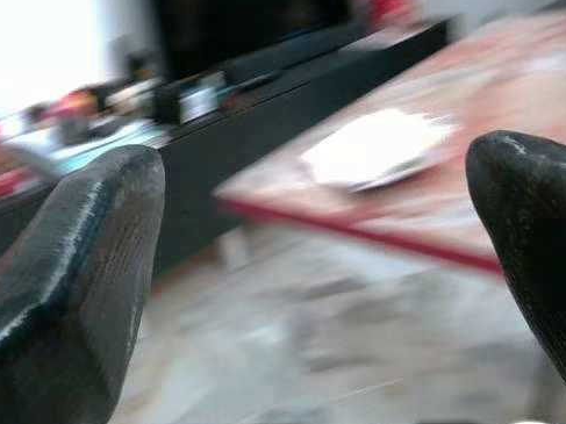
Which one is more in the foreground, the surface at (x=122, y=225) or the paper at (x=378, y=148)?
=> surface at (x=122, y=225)
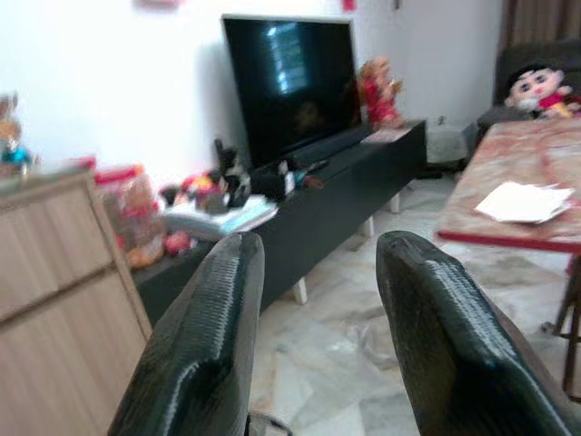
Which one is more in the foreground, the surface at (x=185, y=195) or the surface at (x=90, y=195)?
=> surface at (x=90, y=195)
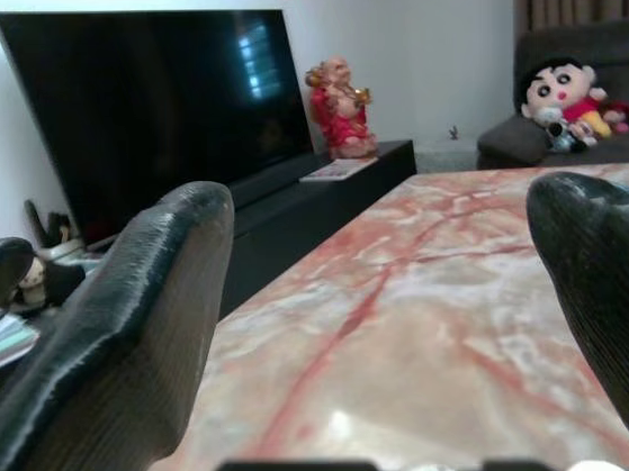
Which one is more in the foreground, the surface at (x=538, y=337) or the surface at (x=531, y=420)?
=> surface at (x=531, y=420)
